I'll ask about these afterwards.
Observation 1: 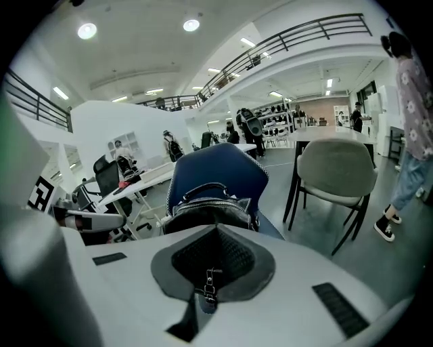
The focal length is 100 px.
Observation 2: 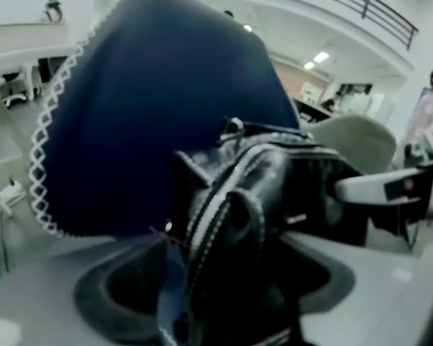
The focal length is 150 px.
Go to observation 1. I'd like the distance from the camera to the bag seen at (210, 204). 0.7 feet.
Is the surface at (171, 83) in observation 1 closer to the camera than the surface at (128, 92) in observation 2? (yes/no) No.
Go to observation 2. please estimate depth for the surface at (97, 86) 0.3 feet.
